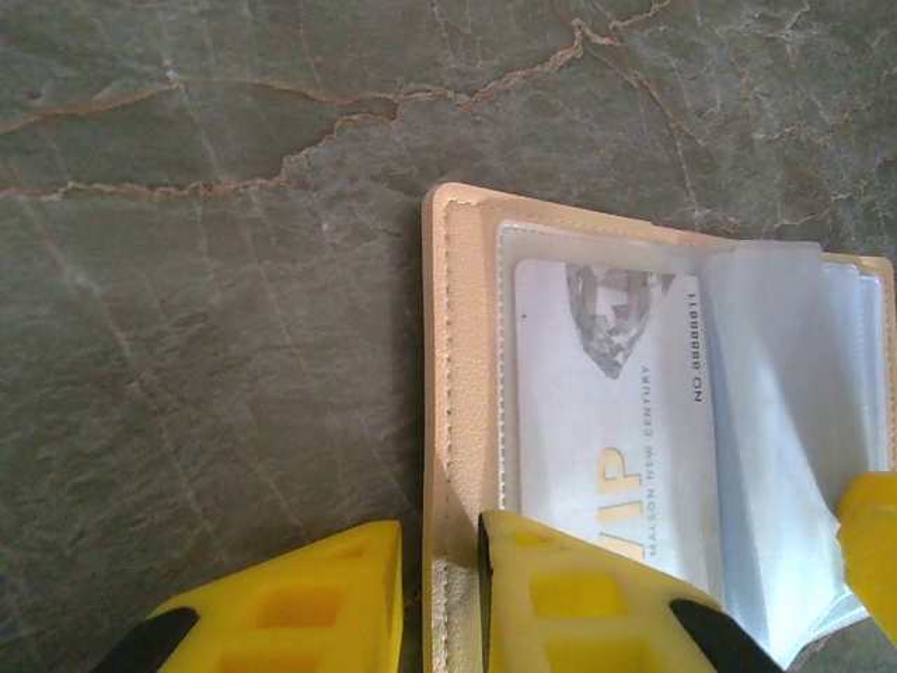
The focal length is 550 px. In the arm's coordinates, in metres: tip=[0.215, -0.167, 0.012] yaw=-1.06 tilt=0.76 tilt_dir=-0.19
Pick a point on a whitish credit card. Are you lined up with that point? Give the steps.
Whitish credit card: pixel (618, 454)
Spot straight below the gripper: (448, 541)
Gap right in the picture ≈ 0.036 m
Gap up in the picture ≈ 0.012 m
Picture right, in the arm's axes = (cos(yaw), sin(yaw)) = (cos(-1.06), sin(-1.06)) = (0.489, -0.872)
Picture up, in the arm's axes = (-sin(yaw), cos(yaw)) = (0.872, 0.489)
Move = gap right × picture right + gap up × picture up = 0.036 × (0.489, -0.872) + 0.012 × (0.872, 0.489) = (0.028, -0.026) m
New position = tip + move = (0.215, -0.167) + (0.028, -0.026) = (0.243, -0.193) m
Distance to move = √(0.028² + (-0.026)²) = 0.038 m
Lined up (within 0.02 m)? 0.038 ≥ 0.02, so no
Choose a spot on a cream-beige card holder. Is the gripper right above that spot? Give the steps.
Cream-beige card holder: pixel (670, 396)
Spot straight below the gripper: (448, 541)
Gap right in the picture ≈ 0.052 m
Gap up in the picture ≈ 0.024 m
Picture right, in the arm's axes = (cos(yaw), sin(yaw)) = (cos(-1.06), sin(-1.06)) = (0.489, -0.872)
Picture up, in the arm's axes = (-sin(yaw), cos(yaw)) = (0.872, 0.489)
Move = gap right × picture right + gap up × picture up = 0.052 × (0.489, -0.872) + 0.024 × (0.872, 0.489) = (0.046, -0.034) m
New position = tip + move = (0.215, -0.167) + (0.046, -0.034) = (0.261, -0.201) m
Distance to move = √(0.046² + (-0.034)²) = 0.057 m
Lined up (within 0.02 m)? 0.057 ≥ 0.02, so no
